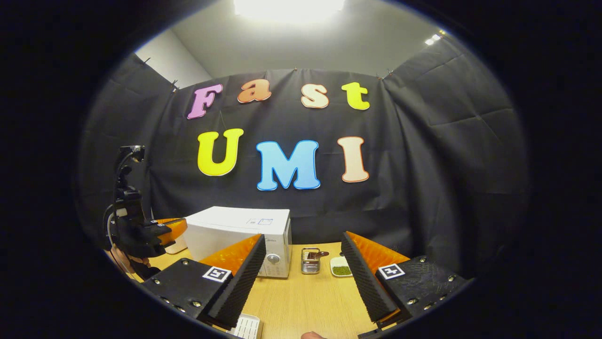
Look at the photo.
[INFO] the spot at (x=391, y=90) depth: 0.80 m
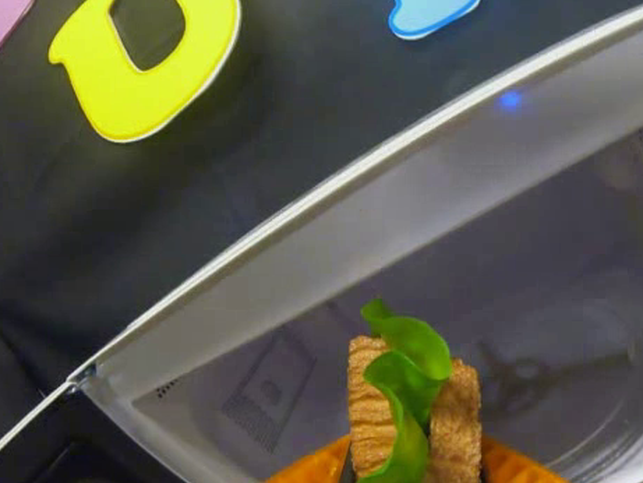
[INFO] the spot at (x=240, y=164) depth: 0.50 m
